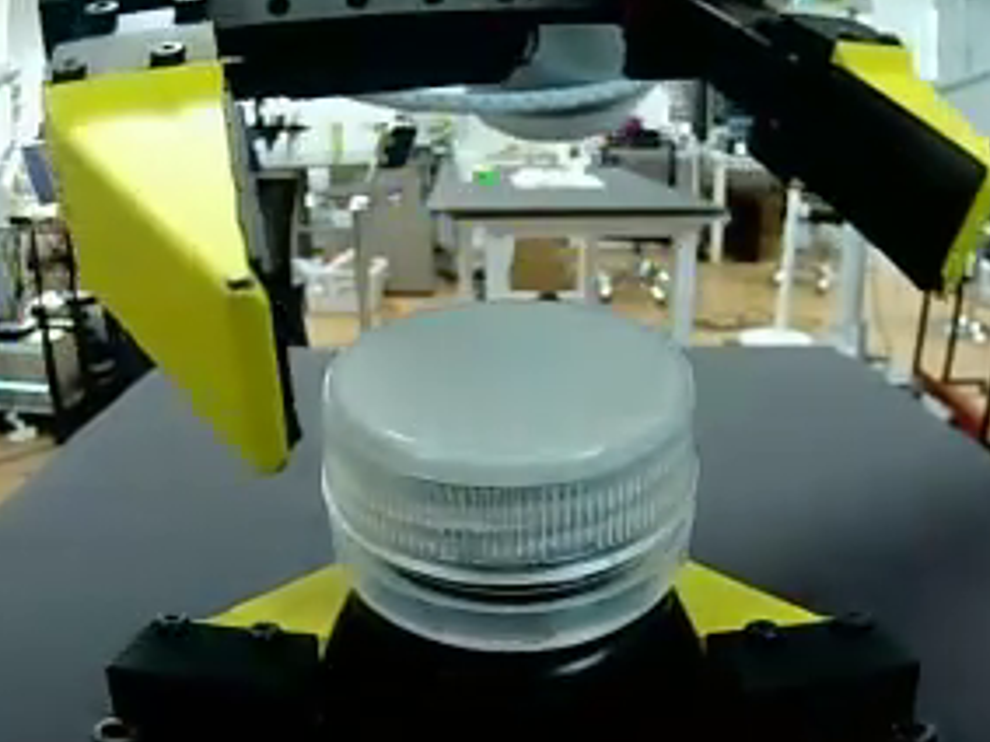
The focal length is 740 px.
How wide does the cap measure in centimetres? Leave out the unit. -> 4.2
